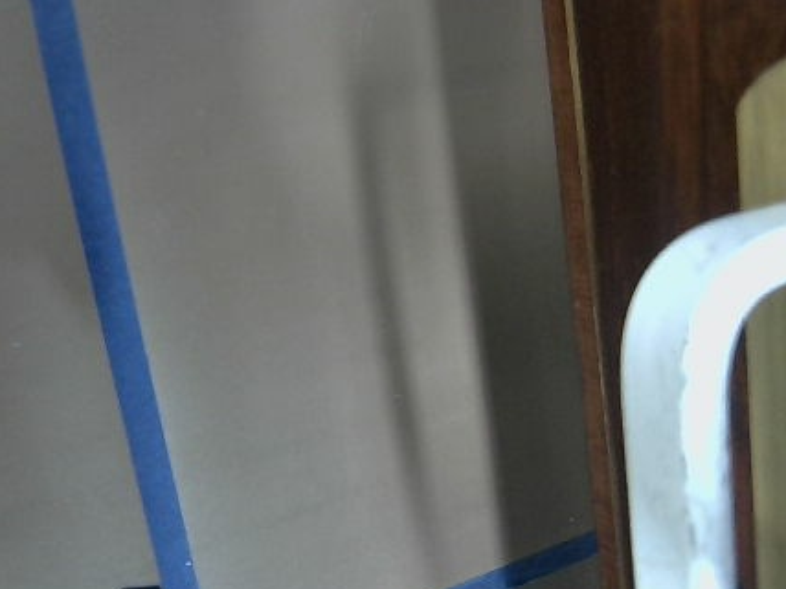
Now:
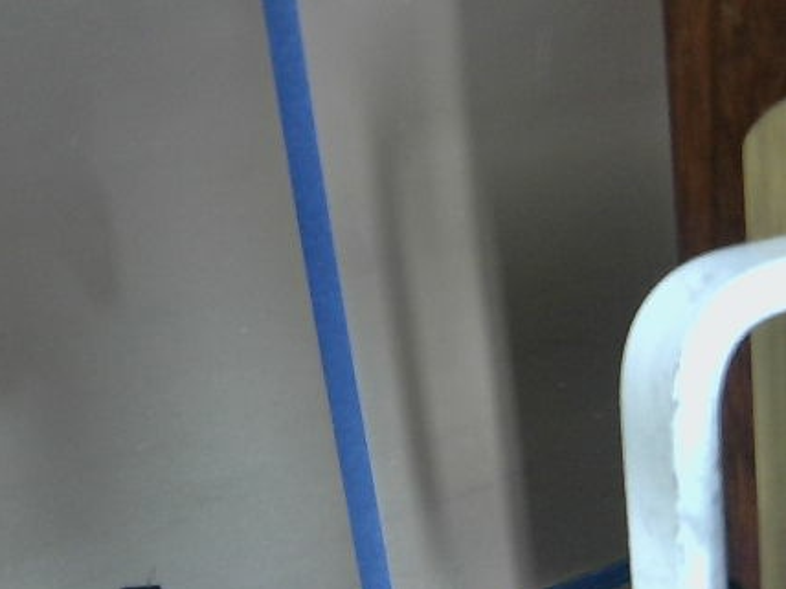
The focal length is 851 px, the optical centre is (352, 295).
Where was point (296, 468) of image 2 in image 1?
[90, 495]
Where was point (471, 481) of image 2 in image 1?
[297, 501]
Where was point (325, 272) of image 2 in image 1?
[116, 277]
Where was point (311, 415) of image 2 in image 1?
[105, 436]
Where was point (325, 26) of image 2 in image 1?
[105, 2]
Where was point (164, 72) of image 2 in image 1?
out of view
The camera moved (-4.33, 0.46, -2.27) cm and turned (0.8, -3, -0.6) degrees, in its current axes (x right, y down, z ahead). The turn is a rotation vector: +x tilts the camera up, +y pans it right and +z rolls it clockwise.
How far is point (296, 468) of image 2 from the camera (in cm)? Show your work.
In image 1: (90, 495)
Lens distortion: small
Corrected for the turn = (90, 495) rotated by (-0.8, 3, 0.6) degrees = (135, 502)
Disparity in x = 135 − 296 = -161 px
Pixels from centre = 135 − 352 = -217 px
Depth = (focal length × move right − pixels from centre × move ahead) / disparity = (851 × (-4.33) − (-217) × (-2.27)) / (-161) = (-3684.83 − 492.59) / (-161) = -4177.42 / (-161) = 25.9 cm
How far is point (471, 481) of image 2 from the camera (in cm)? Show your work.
In image 1: (297, 501)
Lens distortion: small
Corrected for the turn = (297, 501) rotated by (-0.8, 3, 0.6) degrees = (339, 513)
Disparity in x = 339 − 471 = -132 px
Pixels from centre = 339 − 352 = -13 px
Depth = (focal length × move right − pixels from centre × move ahead) / disparity = (851 × (-4.33) − (-13) × (-2.27)) / (-132) = (-3684.83 − 29.51) / (-132) = -3714.34 / (-132) = 28.1 cm
